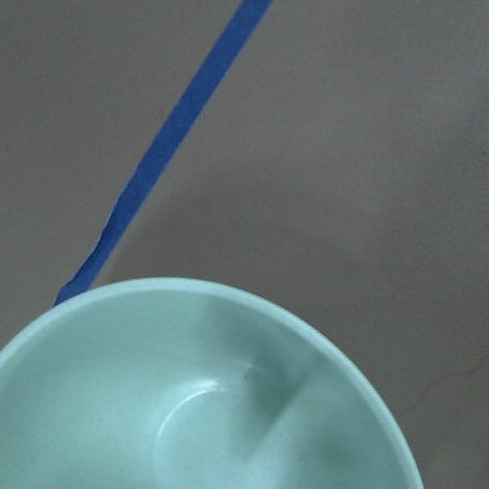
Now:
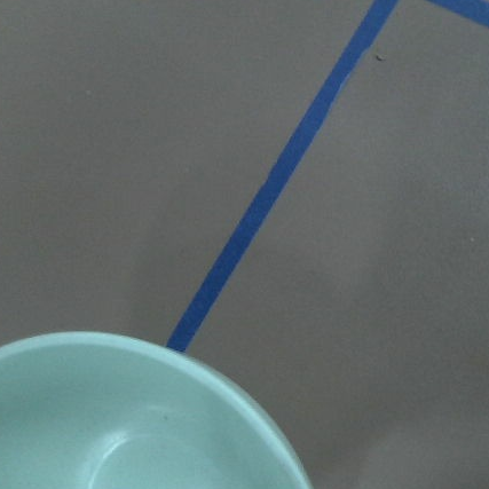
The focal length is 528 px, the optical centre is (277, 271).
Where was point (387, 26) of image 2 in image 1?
out of view
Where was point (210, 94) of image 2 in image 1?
out of view
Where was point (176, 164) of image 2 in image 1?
out of view
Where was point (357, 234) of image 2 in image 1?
[385, 30]
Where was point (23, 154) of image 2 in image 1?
out of view
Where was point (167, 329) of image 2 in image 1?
[138, 153]
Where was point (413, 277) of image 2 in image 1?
[455, 86]
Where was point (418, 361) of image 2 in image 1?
[453, 193]
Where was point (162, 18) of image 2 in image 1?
out of view
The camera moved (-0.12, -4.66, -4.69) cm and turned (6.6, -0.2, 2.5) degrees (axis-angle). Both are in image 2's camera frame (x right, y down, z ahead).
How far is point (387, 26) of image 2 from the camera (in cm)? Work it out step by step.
Match in image 1: out of view, so can't triangulate
Estimated depth ≈ 24.4 cm
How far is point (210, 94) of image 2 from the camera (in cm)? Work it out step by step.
Match in image 1: out of view, so can't triangulate
Estimated depth ≈ 26.0 cm
